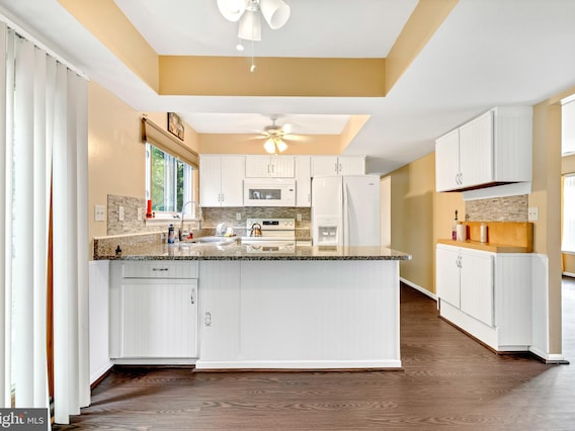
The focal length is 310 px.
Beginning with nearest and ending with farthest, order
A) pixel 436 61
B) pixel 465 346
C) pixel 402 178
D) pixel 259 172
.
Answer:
1. pixel 436 61
2. pixel 465 346
3. pixel 259 172
4. pixel 402 178

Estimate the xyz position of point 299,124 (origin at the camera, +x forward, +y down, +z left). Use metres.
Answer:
(4.20, -1.22, -0.17)

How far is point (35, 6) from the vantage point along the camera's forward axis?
147 centimetres

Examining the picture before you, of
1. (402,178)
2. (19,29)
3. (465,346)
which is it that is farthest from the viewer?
(402,178)

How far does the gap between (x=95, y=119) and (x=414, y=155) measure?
4.03 meters

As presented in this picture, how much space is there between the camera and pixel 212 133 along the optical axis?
15.7 ft

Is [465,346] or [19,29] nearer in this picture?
[19,29]

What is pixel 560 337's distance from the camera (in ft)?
7.93

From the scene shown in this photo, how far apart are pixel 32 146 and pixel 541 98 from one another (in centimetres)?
344

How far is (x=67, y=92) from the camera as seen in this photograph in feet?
6.04

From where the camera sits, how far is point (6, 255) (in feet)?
4.85

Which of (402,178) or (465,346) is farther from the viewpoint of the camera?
(402,178)

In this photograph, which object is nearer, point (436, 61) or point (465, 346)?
point (436, 61)

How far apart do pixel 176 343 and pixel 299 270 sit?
3.46ft

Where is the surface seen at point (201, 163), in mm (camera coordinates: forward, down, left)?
(4742, -783, 1274)

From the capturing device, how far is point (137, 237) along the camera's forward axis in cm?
275

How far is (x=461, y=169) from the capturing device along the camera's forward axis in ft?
10.1

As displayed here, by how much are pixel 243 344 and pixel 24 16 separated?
2.26 metres

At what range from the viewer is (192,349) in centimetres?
234

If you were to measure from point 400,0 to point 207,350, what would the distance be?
8.57ft

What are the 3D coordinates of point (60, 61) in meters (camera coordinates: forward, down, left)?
(1.80, -0.86, 1.26)

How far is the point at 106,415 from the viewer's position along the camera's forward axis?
1859 mm

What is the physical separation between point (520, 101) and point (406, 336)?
90.6 inches
